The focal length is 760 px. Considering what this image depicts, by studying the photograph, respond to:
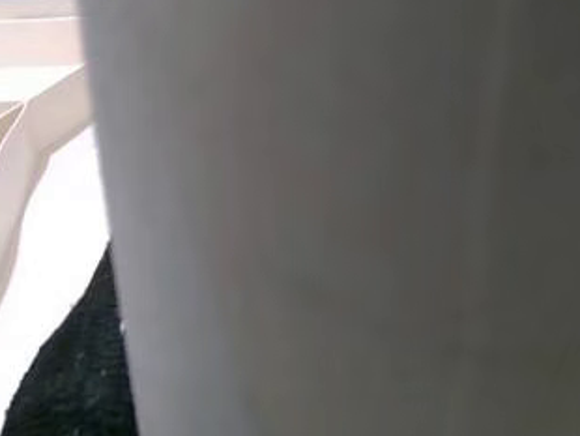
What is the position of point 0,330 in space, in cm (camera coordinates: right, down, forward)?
(-9.4, 3.6, 24.9)

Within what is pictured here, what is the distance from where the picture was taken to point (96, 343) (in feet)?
0.239

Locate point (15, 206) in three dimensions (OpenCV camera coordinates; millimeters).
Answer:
(-108, -5, 297)

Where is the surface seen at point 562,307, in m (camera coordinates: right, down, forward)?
(0.019, 0.006, 0.053)

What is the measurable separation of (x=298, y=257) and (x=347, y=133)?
10mm

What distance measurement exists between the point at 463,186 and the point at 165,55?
0.072ft

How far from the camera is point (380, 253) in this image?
0.053 metres

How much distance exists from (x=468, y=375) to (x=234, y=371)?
1.8 cm

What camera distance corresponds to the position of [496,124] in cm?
4.7

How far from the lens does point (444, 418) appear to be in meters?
0.058

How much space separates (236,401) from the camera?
6.2 centimetres

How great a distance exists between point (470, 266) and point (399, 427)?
0.60 inches

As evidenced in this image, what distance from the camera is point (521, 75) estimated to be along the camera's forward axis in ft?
0.150

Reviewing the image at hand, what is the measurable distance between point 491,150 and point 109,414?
0.042m

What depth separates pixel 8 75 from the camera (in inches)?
15.19

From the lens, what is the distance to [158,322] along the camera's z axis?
2.49 inches

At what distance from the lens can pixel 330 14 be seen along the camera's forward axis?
0.046 meters
